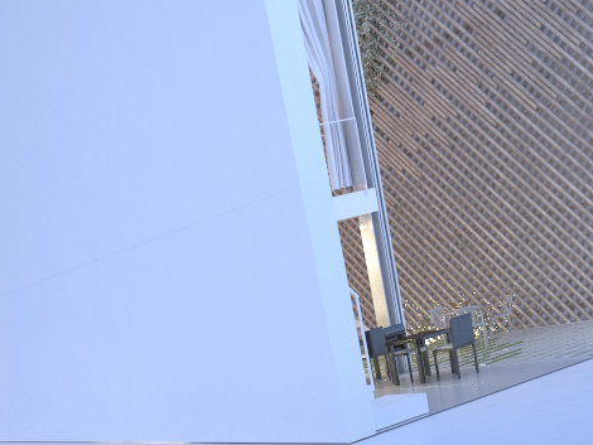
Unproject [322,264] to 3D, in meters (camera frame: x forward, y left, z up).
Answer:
(6.12, -0.14, -0.21)

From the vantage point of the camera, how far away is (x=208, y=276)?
704cm

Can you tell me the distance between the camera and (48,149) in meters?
8.63

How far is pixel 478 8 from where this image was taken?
33.2 feet

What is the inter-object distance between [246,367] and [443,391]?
138 centimetres

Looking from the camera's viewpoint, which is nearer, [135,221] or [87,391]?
[135,221]

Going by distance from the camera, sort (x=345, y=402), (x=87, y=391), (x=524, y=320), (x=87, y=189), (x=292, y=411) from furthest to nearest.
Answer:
(x=524, y=320), (x=87, y=391), (x=87, y=189), (x=292, y=411), (x=345, y=402)

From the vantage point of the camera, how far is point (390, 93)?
431 inches

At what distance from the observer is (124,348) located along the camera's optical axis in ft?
27.1

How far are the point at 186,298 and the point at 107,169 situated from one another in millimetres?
1135

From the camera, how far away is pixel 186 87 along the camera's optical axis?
6.88 meters

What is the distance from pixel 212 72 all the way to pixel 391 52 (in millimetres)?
4477

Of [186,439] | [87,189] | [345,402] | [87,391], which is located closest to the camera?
[345,402]

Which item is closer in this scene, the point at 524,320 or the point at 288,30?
the point at 288,30

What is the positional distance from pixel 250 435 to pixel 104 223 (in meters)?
2.05

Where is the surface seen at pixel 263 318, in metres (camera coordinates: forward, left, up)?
(6.60, 0.19, -0.53)

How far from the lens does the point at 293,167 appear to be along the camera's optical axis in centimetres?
613

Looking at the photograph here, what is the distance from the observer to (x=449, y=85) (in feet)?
34.1

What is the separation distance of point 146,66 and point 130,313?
1715 mm

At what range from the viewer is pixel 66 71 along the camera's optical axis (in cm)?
812

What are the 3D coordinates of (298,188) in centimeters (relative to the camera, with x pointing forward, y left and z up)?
(612, -1, 16)

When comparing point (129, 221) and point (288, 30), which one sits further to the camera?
point (129, 221)

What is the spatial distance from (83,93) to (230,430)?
8.10ft
